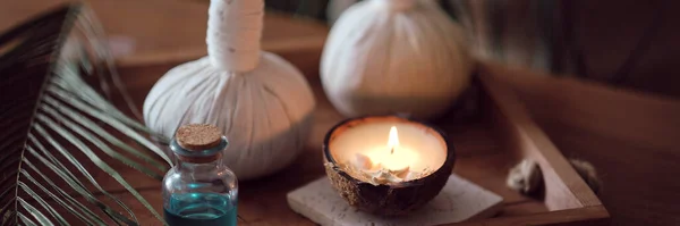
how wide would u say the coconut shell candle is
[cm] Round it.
11
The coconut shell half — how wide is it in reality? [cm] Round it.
10
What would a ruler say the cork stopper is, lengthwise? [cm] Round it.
4
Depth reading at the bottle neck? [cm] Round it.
97
